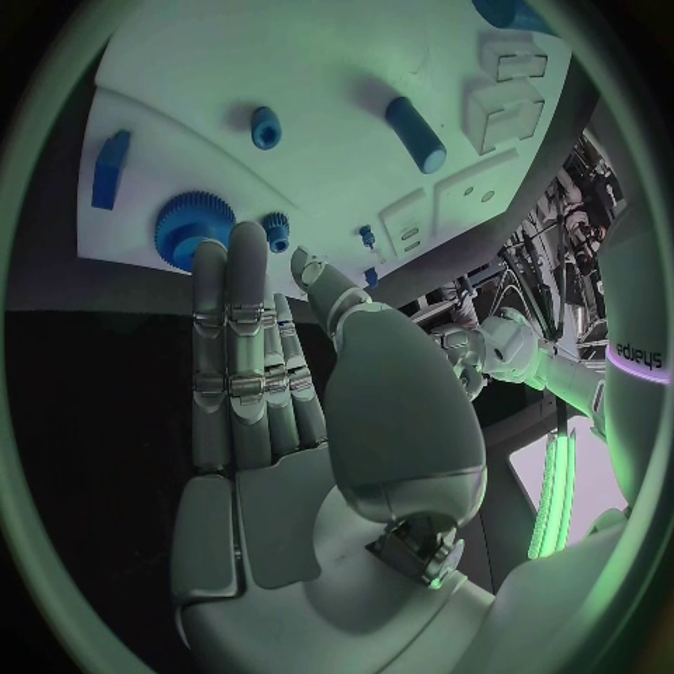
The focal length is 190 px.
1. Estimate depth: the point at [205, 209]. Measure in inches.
3.7 inches
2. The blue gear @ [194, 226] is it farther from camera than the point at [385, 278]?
No
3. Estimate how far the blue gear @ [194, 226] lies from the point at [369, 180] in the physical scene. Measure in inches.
5.3 inches
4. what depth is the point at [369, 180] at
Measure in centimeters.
13.5 centimeters
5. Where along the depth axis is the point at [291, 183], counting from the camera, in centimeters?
11.3 centimeters
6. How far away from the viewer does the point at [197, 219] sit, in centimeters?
9.5 centimeters
